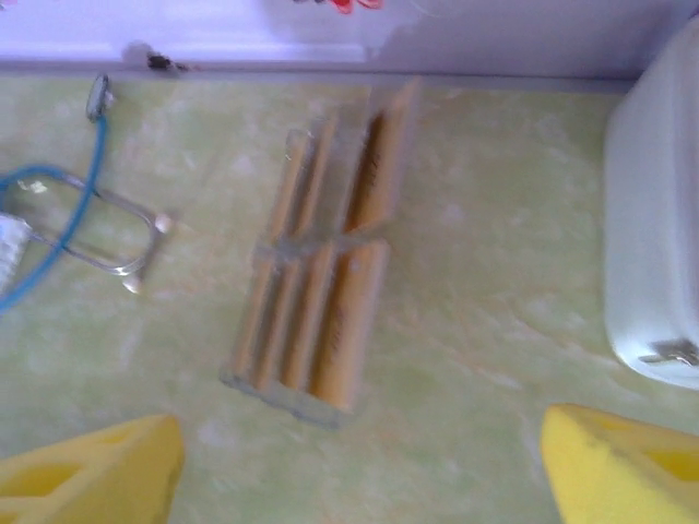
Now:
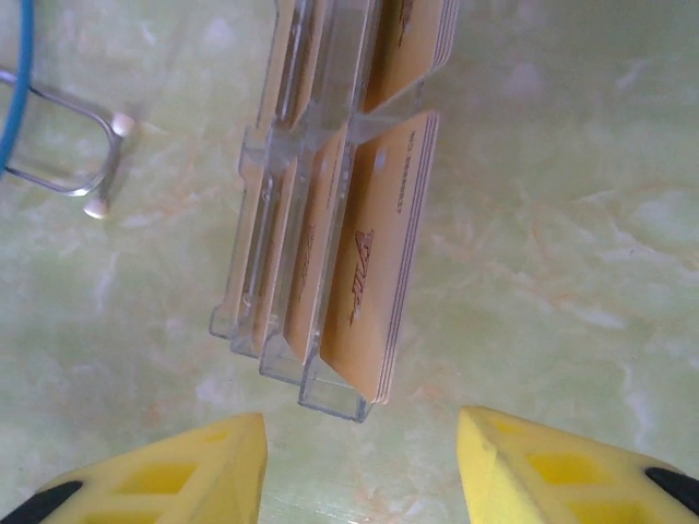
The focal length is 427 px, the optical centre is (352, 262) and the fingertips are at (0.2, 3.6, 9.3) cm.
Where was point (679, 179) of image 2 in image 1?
[554, 286]
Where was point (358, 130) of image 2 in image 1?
[340, 244]
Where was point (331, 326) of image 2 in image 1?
[319, 370]
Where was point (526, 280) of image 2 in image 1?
[454, 351]
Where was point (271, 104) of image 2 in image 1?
[279, 219]
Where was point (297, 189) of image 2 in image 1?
[297, 279]
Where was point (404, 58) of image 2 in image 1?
[370, 205]
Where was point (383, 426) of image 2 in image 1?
[347, 462]
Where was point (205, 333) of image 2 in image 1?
[212, 384]
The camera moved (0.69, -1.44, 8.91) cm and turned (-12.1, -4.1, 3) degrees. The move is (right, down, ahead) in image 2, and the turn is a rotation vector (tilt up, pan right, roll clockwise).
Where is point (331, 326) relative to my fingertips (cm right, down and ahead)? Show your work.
Match in image 1: (319, 370)
Lens distortion: small
With the camera's turn undone = (319, 370) rotated by (12.1, 4.1, -3) degrees = (353, 278)
Disparity in y = 278 - 326 = -48 px
Pixels from centre = 278 - 262 = 16 px
Depth = (focal length * move down - pixels from centre * move ahead) / disparity = (427 * (-1.44) - 16 * 8.91) / (-48) = (-614.88 - 142.56) / (-48) = -757.44 / (-48) = 15.8 cm
Right of the camera = (x - centre x) * depth / focal length = (331 - 352) * 15.8 / 427 = -0.8 cm
Down from the camera = (y - centre y) * depth / focal length = (326 - 262) * 15.8 / 427 = 2.4 cm
Offset = (right, down, depth) - fingertips = (-0.8, 2.4, 15.8) - (0.2, 3.6, 9.3) = (-1.0, -1.2, 6.5) cm
Between the fingers? no
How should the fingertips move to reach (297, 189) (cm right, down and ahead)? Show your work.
Match in image 1: (297, 279)
Lens distortion: small
With the camera's turn undone = (297, 279) rotated by (12.1, 4.1, -3) degrees = (326, 190)
Disparity in x = 326 - 297 = 29 px
Pixels from centre = 326 - 352 = -26 px
Depth = (focal length * move right - pixels from centre * move ahead) / disparity = (427 * 0.69 - (-26) * 8.91) / 29 = (294.63 - (-231.66)) / 29 = 526.29 / 29 = 18.1 cm
Right of the camera = (x - centre x) * depth / focal length = (297 - 352) * 18.1 / 427 = -2.3 cm
Down from the camera = (y - centre y) * depth / focal length = (189 - 262) * 18.1 / 427 = -3.1 cm
Offset = (right, down, depth) - fingertips = (-2.3, -3.1, 18.1) - (0.2, 3.6, 9.3) = (-2.5, -6.7, 8.8) cm
Between the fingers? no
